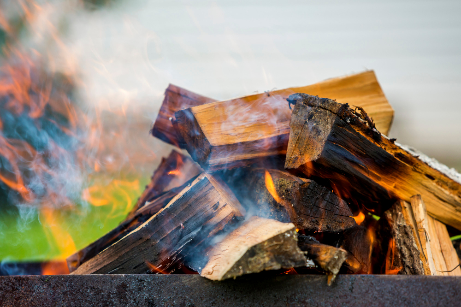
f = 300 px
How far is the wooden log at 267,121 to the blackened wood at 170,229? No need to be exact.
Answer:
19 centimetres
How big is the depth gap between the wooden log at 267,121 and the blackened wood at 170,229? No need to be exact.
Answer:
5 centimetres
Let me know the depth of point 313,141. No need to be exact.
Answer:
35 centimetres
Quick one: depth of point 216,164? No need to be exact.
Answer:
38 centimetres
